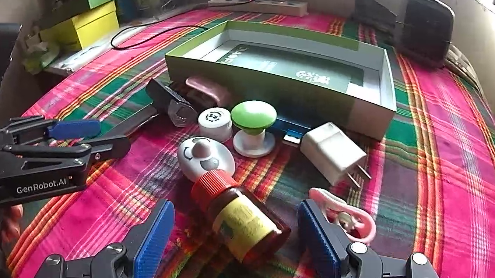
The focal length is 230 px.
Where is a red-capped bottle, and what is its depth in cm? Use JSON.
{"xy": [246, 226], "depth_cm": 10.2}
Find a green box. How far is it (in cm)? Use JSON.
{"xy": [324, 77], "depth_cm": 24.4}
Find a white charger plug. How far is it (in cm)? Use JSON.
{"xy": [326, 146], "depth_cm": 14.9}
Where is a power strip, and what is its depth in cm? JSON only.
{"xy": [293, 9], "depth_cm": 44.4}
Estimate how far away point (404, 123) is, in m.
0.19
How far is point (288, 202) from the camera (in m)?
0.14
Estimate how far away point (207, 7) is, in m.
0.55
